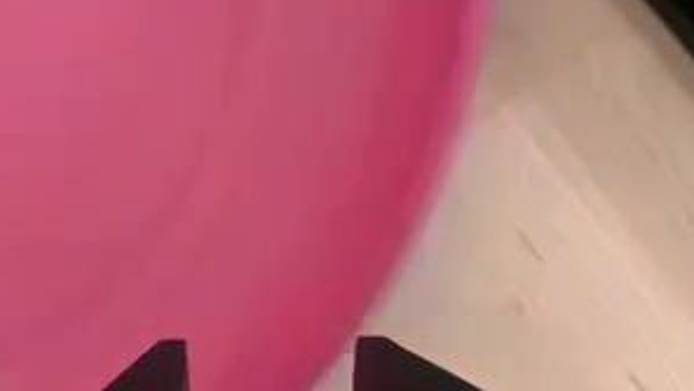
The distance from the camera to pixel (657, 221) comes out to 15.8 centimeters.
The distance from the camera to pixel (674, 232) comes out to 15.8 centimeters.
The distance from the camera to pixel (615, 242) comes out to 15.7 centimeters.
The distance from the camera to pixel (233, 127) comes out to 15.2 centimeters.
The distance from the camera to pixel (57, 155) comes out to 14.8 centimeters.
